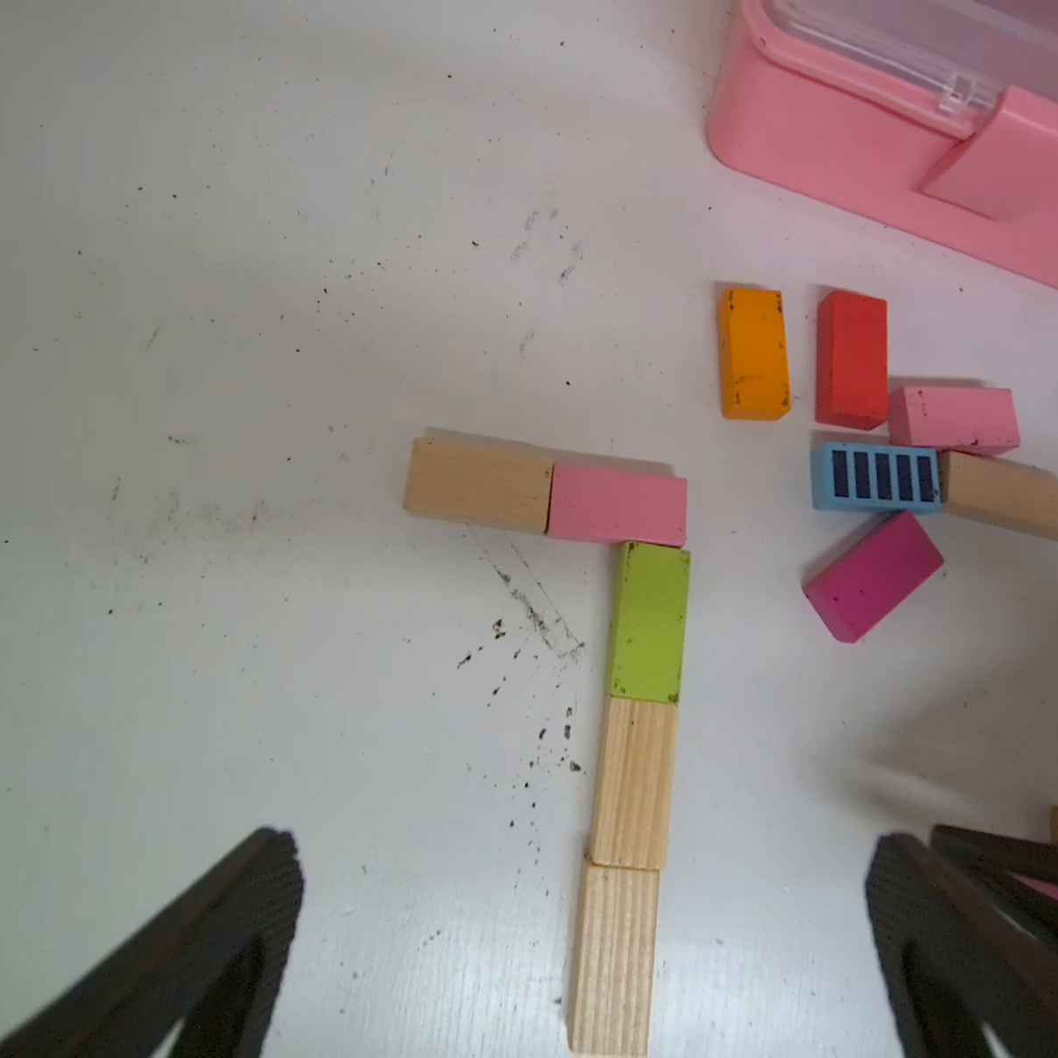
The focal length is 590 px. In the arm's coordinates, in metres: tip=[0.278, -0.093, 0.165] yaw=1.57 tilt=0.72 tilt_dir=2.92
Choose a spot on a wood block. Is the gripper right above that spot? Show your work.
Wood block: pixel (487, 487)
Where the gripper would land: (518, 748)
Error right in the picture: about -0.016 m
Error up in the picture: about 0.098 m
Picture right, in the arm's axes = (cos(yaw), sin(yaw)) = (cos(1.57), sin(1.57)) = (0.001, 1.000)
Picture up, in the arm's axes = (-sin(yaw), cos(yaw)) = (-1.000, 0.001)
Move = error right * picture right + error up * picture up = -0.016 * (0.001, 1.000) + 0.098 * (-1.000, 0.001) = (-0.098, -0.016) m
New position = tip + move = (0.278, -0.093) + (-0.098, -0.016) = (0.180, -0.109) m
Length of the move = sqrt((-0.098)^2 + (-0.016)^2) = 0.099 m
Lined up (within 0.02 m)? 0.099 >= 0.02, so no
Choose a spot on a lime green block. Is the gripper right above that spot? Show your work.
Lime green block: pixel (645, 666)
Where the gripper would land: (518, 748)
Error right in the picture: about 0.050 m
Error up in the picture: about 0.030 m
Picture right, in the arm's axes = (cos(yaw), sin(yaw)) = (cos(1.57), sin(1.57)) = (0.001, 1.000)
Picture up, in the arm's axes = (-sin(yaw), cos(yaw)) = (-1.000, 0.001)
Move = error right * picture right + error up * picture up = 0.050 * (0.001, 1.000) + 0.030 * (-1.000, 0.001) = (-0.030, 0.050) m
New position = tip + move = (0.278, -0.093) + (-0.030, 0.050) = (0.248, -0.043) m
Length of the move = sqrt((-0.030)^2 + 0.050^2) = 0.058 m
Lined up (within 0.02 m)? 0.058 >= 0.02, so no
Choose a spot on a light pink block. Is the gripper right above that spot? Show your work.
Light pink block: pixel (939, 416)
Where the gripper would land: (518, 748)
Error right in the picture: about 0.197 m
Error up in the picture: about 0.139 m
Picture right, in the arm's axes = (cos(yaw), sin(yaw)) = (cos(1.57), sin(1.57)) = (0.001, 1.000)
Picture up, in the arm's axes = (-sin(yaw), cos(yaw)) = (-1.000, 0.001)
Move = error right * picture right + error up * picture up = 0.197 * (0.001, 1.000) + 0.139 * (-1.000, 0.001) = (-0.139, 0.197) m
New position = tip + move = (0.278, -0.093) + (-0.139, 0.197) = (0.139, 0.104) m
Length of the move = sqrt((-0.139)^2 + 0.197^2) = 0.241 m
Lined up (within 0.02 m)? 0.241 >= 0.02, so no
